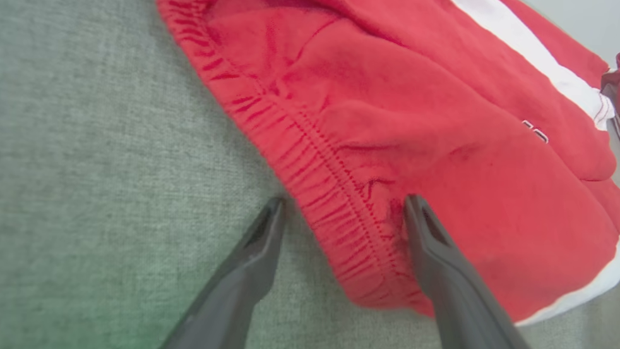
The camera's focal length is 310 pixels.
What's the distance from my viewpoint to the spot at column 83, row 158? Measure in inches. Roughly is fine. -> around 4 inches
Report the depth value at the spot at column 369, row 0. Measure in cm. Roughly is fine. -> around 13 centimetres
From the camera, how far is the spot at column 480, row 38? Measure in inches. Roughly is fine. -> around 6 inches
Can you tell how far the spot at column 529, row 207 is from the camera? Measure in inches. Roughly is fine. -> around 5 inches
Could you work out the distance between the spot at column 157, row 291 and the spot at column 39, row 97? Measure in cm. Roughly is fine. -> around 6 centimetres
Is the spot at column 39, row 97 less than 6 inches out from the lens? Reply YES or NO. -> YES
